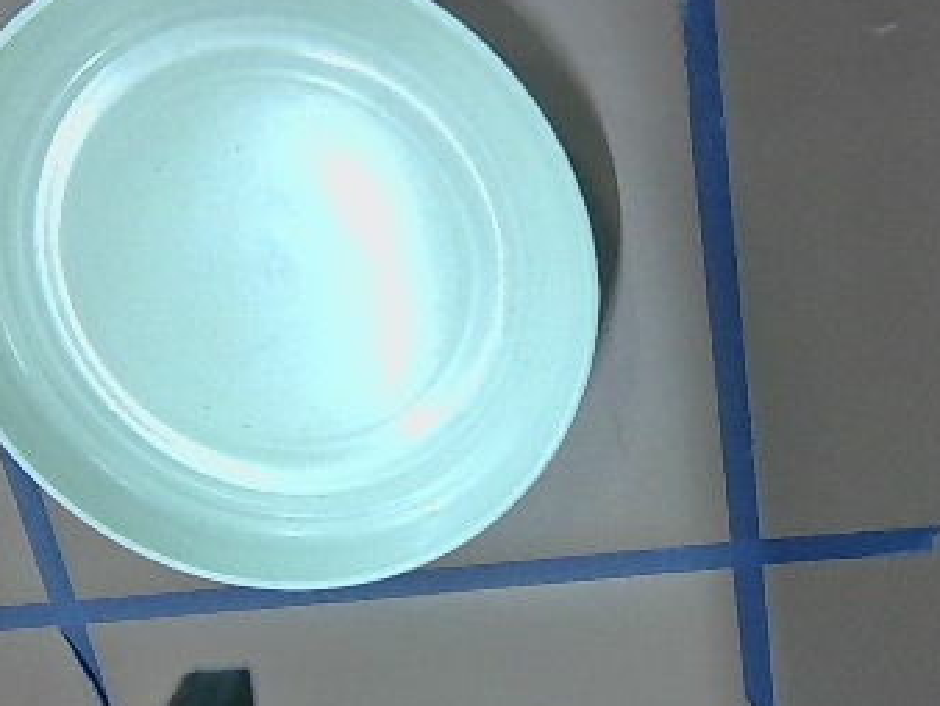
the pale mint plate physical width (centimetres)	19.5
